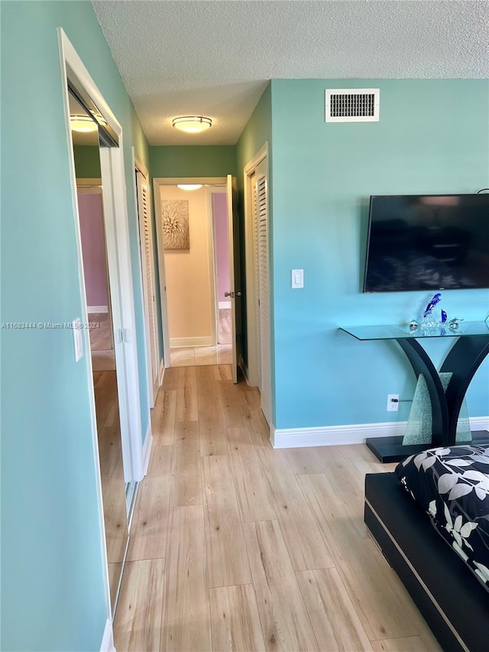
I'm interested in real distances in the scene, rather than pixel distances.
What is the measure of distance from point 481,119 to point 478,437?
2.21 m

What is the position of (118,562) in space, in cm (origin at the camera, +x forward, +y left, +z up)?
(192, 57, -107)

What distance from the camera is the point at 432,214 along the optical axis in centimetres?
275

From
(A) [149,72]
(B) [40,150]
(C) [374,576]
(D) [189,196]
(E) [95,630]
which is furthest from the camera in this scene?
(D) [189,196]

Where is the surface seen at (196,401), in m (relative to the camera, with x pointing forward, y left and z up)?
(4.04, 0.46, -0.72)

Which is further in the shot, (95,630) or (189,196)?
(189,196)

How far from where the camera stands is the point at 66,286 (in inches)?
49.6

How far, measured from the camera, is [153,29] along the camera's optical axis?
6.55ft

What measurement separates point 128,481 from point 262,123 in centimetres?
258

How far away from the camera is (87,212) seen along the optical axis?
1.90m

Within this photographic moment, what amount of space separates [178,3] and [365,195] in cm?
161

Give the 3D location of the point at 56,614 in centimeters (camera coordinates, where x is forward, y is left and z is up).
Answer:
(106, 47, -73)

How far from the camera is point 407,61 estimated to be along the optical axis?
244 centimetres

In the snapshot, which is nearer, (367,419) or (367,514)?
(367,514)

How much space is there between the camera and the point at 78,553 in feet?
4.18

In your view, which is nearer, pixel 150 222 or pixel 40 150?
pixel 40 150

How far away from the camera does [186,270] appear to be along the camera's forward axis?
19.6 ft

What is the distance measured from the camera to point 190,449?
312 cm

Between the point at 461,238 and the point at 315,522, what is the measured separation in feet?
6.59

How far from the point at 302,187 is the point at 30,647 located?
263cm

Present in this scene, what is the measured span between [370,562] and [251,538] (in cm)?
58

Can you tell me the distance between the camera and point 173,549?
211 cm

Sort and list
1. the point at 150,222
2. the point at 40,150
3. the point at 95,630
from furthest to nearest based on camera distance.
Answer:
the point at 150,222, the point at 95,630, the point at 40,150
